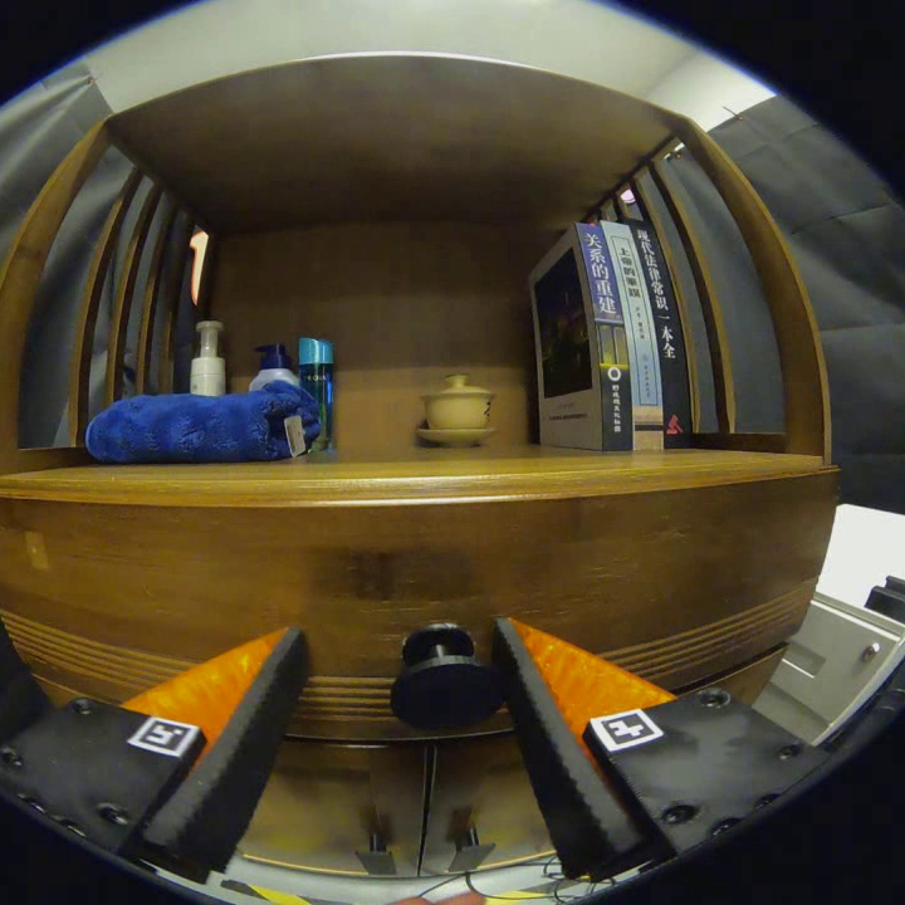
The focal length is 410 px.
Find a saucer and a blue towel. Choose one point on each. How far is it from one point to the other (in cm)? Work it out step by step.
Saucer: at (454, 438), depth ≈ 48.8 cm
Blue towel: at (152, 429), depth ≈ 28.4 cm
Gap in the image plane ≈ 26.1 cm
Depth gap = 48.8 - 28.4 = 20.4 cm
Straight-line distance = √(gap in the image plane² + depth gap²) = √(26.1² + 20.4²) = 33.1 cm
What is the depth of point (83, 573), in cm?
15.1
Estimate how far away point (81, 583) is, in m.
0.152
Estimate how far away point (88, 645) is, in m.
0.155
